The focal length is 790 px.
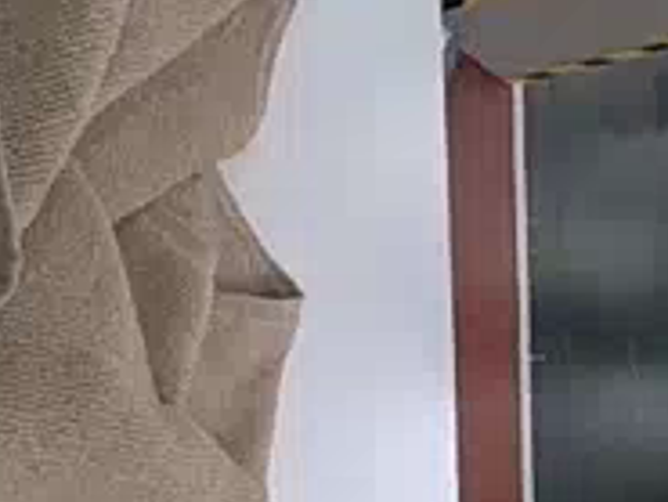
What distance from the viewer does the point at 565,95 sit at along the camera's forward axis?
3.760 m

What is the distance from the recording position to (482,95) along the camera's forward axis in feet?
9.543

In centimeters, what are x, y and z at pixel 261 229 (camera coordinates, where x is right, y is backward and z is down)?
(-3.6, -37.5, -1.0)

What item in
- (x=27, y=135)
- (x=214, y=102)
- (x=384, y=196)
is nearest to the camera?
(x=27, y=135)

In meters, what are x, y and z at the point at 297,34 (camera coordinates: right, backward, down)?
(-0.020, -0.414, -0.111)

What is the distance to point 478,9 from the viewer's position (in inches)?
94.42

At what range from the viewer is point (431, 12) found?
0.539 m

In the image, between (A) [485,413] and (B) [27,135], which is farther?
(A) [485,413]

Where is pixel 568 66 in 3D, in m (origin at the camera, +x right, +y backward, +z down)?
(0.772, -2.837, -0.613)

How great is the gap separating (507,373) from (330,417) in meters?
2.603

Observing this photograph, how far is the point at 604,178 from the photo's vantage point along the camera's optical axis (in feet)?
13.749

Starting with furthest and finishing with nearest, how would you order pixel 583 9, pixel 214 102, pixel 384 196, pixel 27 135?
1. pixel 583 9
2. pixel 384 196
3. pixel 214 102
4. pixel 27 135

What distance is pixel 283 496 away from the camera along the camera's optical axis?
1.210 feet

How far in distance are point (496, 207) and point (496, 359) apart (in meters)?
0.544

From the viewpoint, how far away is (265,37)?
36.4 cm

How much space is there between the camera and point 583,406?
11.872 ft

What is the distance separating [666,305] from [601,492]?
1.731 m

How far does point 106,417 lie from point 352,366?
0.202m

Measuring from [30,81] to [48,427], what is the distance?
10.5 centimetres

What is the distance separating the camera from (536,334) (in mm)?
3190

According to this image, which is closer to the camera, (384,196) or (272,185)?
(272,185)

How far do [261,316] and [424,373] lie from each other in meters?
0.177
